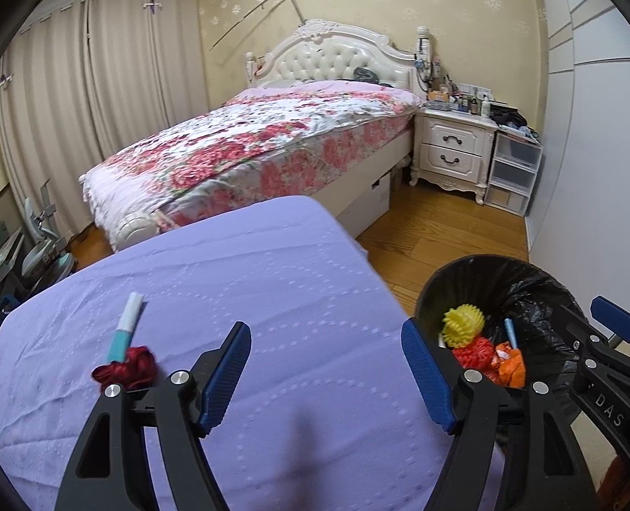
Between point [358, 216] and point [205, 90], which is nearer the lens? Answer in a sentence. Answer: It looks like point [358, 216] is nearer.
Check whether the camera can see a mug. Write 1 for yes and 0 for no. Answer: 0
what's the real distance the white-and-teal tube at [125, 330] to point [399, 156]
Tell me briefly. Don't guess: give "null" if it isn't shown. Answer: Straight line: 1.541m.
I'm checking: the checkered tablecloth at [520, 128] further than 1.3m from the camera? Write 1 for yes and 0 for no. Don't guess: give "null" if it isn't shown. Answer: null
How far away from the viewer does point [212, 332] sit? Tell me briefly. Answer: 0.186m from the camera.
